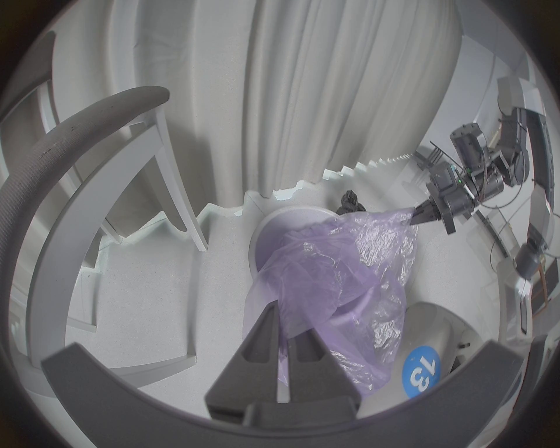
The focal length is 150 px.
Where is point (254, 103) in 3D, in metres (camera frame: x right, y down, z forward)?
(-0.077, -0.368, 0.381)

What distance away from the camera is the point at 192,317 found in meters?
0.345

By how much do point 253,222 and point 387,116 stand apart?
103.9 centimetres

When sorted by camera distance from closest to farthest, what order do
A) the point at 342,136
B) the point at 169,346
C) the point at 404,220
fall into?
1. the point at 404,220
2. the point at 169,346
3. the point at 342,136

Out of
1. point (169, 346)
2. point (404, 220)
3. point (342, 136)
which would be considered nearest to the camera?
point (404, 220)

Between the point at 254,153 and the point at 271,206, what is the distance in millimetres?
229

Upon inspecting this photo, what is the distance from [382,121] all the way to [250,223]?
1007mm

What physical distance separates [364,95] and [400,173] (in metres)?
1.115

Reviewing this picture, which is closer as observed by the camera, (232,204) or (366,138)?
(232,204)

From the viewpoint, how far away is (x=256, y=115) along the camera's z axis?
41.0cm

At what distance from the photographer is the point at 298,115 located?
426 mm

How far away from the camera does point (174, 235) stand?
19.27 inches

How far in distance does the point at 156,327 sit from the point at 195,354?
140 mm

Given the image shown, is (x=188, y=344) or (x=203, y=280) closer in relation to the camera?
(x=188, y=344)

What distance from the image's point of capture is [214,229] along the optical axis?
534 mm

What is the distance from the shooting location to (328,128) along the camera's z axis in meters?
0.536

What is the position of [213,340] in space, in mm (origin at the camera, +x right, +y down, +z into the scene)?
(-174, 304, 320)

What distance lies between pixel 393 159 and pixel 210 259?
200.2cm

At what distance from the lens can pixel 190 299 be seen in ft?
1.225

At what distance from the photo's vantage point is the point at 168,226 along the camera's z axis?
50.7cm

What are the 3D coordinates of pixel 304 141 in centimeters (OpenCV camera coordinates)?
(9.3, -31.6, 52.6)

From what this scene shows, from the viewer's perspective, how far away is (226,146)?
0.391 metres

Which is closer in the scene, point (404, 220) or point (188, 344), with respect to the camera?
point (404, 220)
